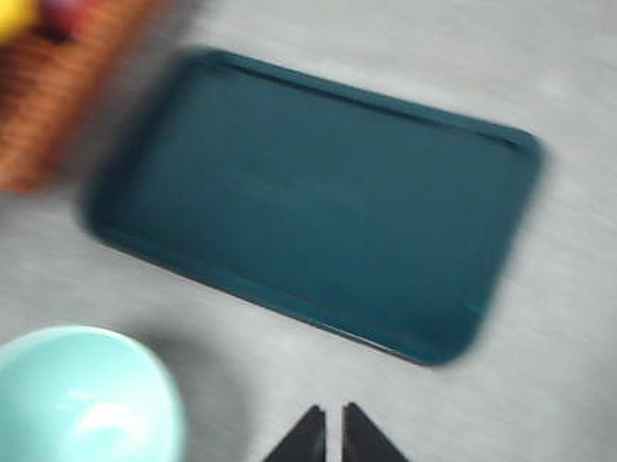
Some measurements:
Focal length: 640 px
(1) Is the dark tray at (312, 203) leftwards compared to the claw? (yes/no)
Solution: yes
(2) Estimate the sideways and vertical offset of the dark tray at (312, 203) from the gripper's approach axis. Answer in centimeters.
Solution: left: 1.2 / down: 3.6
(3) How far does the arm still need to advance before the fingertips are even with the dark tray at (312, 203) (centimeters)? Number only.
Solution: 29.2
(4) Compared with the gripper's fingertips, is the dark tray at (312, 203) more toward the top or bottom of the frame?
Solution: top
